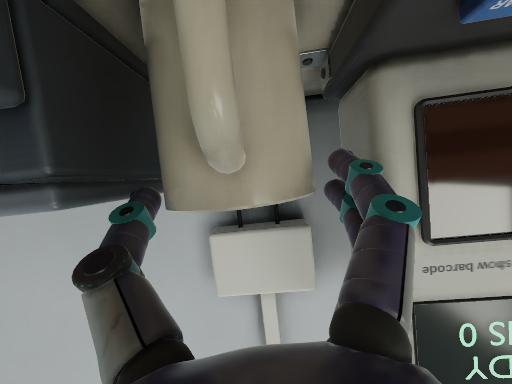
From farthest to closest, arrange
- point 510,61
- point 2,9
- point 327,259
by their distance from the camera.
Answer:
point 327,259 > point 510,61 > point 2,9

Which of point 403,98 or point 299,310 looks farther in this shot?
point 299,310

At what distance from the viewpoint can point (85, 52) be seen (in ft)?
0.336

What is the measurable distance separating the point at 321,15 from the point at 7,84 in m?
0.156

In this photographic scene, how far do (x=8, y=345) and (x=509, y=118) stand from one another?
26.54 inches

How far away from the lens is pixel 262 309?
0.290 m

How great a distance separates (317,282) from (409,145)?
0.237 metres

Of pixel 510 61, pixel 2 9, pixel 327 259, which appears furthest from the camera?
pixel 327 259

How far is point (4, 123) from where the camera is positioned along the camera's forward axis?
7.9cm

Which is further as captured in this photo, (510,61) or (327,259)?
(327,259)

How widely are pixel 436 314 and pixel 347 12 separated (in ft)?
0.644

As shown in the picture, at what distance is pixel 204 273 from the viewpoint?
1.027 feet

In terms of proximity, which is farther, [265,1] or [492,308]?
[492,308]

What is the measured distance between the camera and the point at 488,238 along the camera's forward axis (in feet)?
0.403

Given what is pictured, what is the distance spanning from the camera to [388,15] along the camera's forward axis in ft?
0.308

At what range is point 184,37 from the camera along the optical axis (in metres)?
0.041

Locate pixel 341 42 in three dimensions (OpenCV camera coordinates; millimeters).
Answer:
(57, -100, 139)

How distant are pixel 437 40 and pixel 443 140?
56 millimetres

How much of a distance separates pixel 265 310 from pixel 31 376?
1.384ft

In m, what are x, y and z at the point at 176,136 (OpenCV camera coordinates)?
(-0.032, -0.022, 0.083)

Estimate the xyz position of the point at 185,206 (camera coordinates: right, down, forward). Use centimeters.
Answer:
(-2.8, 0.6, 8.4)

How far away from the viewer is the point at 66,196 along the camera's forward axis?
8.5 centimetres

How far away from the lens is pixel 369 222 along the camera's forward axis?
0.222 feet
